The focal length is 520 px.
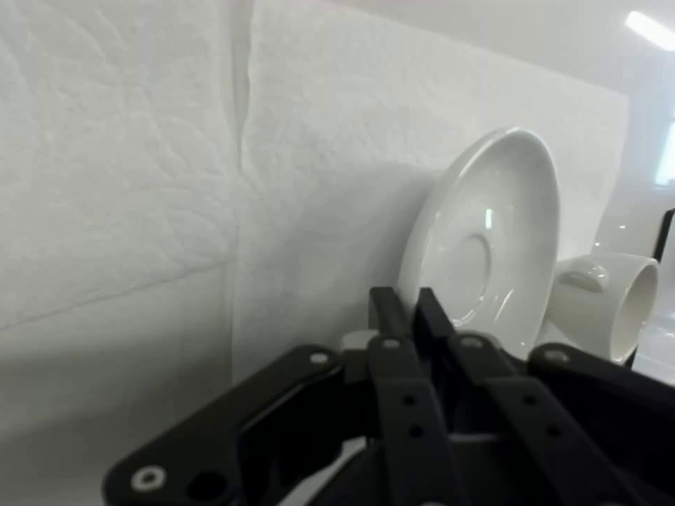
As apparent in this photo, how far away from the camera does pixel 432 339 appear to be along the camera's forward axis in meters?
0.139

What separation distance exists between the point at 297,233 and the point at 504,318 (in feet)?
0.359

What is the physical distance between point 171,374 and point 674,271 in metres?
0.477

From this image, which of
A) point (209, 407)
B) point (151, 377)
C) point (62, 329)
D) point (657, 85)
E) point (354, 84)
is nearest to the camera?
point (209, 407)

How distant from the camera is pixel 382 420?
0.302 feet

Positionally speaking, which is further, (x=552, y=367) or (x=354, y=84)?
(x=354, y=84)

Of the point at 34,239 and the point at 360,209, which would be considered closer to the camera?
the point at 34,239

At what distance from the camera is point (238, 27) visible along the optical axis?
0.137m

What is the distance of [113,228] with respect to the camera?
128 millimetres

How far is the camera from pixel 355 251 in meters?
0.192

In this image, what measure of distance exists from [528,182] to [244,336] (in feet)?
0.410

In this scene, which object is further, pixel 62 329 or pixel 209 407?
pixel 62 329

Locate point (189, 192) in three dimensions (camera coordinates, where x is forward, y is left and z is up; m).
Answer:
(0.140, 0.041, 0.017)

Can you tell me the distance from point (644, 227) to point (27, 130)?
0.417m

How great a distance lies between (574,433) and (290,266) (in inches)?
4.06

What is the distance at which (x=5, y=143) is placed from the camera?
10.7 cm

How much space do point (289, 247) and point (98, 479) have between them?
0.292 ft

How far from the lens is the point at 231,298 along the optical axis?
0.160 meters

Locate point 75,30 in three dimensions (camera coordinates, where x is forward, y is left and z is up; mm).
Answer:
(110, 57, 49)

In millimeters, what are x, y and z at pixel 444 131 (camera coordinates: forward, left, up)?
(207, -42, 48)

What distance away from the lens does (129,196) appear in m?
0.129

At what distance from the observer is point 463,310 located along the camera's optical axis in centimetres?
21.6

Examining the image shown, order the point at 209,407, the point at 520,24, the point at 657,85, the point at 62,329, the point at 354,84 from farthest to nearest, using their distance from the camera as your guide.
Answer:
the point at 657,85 → the point at 520,24 → the point at 354,84 → the point at 62,329 → the point at 209,407
